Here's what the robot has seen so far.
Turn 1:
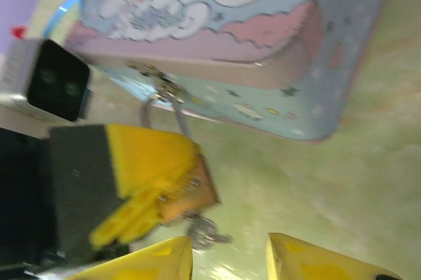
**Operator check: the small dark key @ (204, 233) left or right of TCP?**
Left

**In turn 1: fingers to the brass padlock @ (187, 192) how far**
4.3 cm

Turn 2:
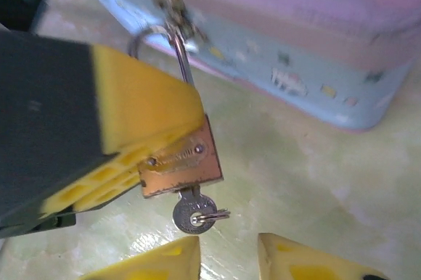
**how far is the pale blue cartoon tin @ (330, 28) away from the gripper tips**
7.2 cm

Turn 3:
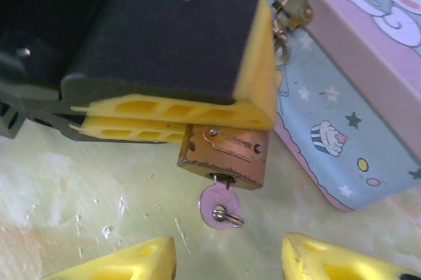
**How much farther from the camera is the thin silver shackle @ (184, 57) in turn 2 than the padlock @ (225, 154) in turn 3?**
2.5 cm

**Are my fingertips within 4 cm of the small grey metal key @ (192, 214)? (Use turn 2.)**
Yes

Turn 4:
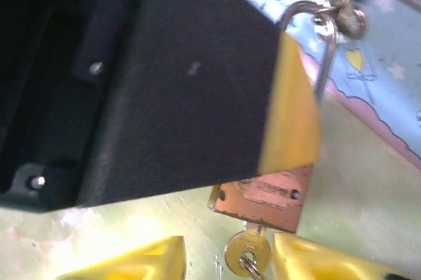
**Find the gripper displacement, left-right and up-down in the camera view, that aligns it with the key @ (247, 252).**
0.6 cm to the right, 0.4 cm down

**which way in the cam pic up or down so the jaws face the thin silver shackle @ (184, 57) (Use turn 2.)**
Up

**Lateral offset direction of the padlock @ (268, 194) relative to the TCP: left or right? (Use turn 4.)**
Right

